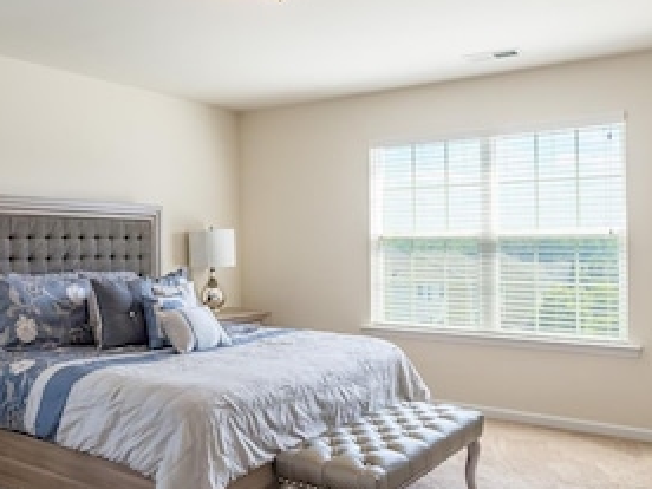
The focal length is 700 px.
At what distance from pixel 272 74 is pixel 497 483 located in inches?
117

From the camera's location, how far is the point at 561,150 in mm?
4952

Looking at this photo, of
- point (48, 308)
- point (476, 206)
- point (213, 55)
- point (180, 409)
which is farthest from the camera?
point (476, 206)

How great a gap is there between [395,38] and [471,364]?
2.39 meters

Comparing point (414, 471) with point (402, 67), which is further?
point (402, 67)

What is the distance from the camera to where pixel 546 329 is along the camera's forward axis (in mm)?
5020

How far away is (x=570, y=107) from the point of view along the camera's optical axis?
16.1ft

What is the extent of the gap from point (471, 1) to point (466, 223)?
6.45 feet

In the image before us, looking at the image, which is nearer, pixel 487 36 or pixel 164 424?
pixel 164 424

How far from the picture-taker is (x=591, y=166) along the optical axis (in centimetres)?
486

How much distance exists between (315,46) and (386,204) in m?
1.69

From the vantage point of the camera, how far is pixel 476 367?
5.21m

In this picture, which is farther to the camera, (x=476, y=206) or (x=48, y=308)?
(x=476, y=206)

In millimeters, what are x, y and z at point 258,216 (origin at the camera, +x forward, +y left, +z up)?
(6157, 625, 246)

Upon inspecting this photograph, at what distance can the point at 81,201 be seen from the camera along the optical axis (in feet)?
15.1

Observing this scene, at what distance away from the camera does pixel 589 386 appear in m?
4.84

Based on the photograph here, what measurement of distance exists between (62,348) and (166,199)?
2116 millimetres

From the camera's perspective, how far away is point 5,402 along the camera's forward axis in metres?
3.06

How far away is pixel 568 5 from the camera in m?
3.79

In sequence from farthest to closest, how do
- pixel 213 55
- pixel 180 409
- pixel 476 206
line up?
1. pixel 476 206
2. pixel 213 55
3. pixel 180 409

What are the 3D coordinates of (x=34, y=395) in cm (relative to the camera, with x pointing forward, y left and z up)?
(297, 132, -69)

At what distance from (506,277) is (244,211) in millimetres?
2329

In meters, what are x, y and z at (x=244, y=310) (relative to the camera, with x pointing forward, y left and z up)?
(5.84, 0.71, -0.56)
